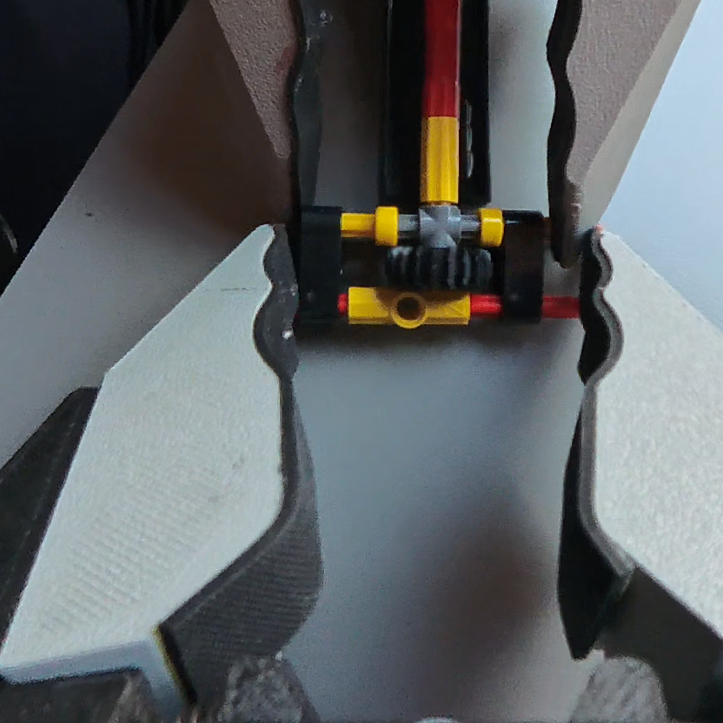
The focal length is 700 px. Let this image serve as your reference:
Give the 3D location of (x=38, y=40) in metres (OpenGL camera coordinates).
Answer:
(-0.094, 0.096, -0.210)

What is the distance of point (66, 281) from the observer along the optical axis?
157mm

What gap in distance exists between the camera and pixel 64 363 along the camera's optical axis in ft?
0.507

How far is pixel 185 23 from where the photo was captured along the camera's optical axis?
0.163 meters

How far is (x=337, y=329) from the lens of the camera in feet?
0.496

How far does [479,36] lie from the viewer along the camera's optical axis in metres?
0.148

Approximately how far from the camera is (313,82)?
0.128 metres

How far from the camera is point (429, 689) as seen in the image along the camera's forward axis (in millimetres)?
141

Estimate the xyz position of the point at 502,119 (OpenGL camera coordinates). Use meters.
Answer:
(0.033, 0.056, -0.154)

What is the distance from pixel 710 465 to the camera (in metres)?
0.078

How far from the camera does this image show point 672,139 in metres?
0.150
